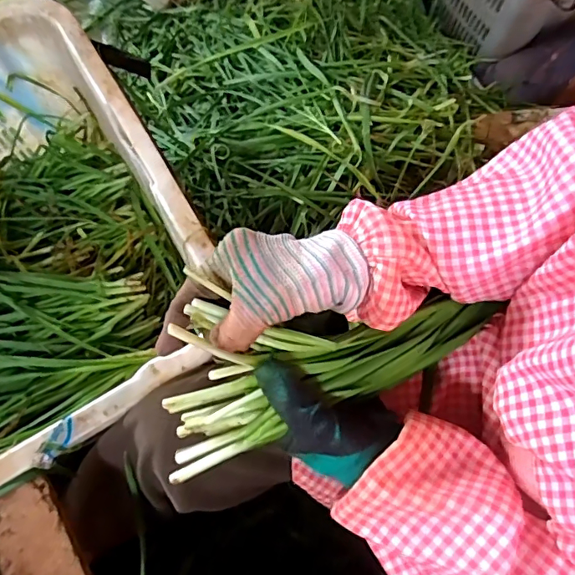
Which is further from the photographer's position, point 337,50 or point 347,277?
point 337,50

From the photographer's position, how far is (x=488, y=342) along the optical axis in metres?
0.407

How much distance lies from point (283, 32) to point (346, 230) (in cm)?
54.4

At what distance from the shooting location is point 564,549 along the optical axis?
307 millimetres

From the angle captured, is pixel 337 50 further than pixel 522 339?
Yes

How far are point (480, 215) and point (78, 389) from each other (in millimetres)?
454

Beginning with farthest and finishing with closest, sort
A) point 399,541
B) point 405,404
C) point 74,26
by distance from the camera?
point 74,26, point 405,404, point 399,541

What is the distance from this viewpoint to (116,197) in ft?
2.261

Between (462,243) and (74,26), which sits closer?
(462,243)

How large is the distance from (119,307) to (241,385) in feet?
0.940

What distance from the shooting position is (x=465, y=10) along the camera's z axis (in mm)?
862

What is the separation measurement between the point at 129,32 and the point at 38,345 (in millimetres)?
666

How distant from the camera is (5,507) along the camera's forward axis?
0.404m

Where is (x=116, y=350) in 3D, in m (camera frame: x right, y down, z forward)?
(-0.201, 0.074, 0.578)

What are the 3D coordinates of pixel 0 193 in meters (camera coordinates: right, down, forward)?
(-0.393, -0.129, 0.674)

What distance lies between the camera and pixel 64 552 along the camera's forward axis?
1.291 feet

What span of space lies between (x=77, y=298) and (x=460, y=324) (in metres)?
0.422

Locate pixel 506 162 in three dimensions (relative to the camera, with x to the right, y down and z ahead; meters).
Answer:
(0.173, -0.098, 0.388)

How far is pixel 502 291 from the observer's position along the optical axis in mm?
364

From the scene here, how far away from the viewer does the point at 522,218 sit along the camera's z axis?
1.115ft

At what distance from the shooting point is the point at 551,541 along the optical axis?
31.5cm

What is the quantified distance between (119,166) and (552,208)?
0.557 metres

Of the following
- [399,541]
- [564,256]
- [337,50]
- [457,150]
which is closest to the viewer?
[564,256]
